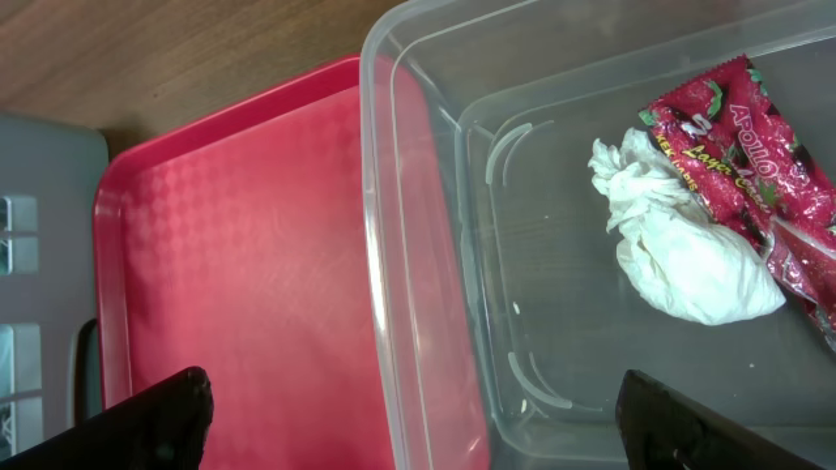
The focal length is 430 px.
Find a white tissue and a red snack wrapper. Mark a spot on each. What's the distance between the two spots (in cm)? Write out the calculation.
White tissue: at (692, 265), depth: about 15.8 cm
Red snack wrapper: at (726, 139), depth: about 17.3 cm
Gap across the image: about 5.7 cm
Depth gap = 17.3 - 15.8 = 1.5 cm
Total distance = sqrt(gap across the image^2 + depth gap^2) = sqrt(5.7^2 + 1.5^2) = 5.9 cm
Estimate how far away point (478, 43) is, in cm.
16.1
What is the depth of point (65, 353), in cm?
31.0
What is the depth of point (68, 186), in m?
0.33
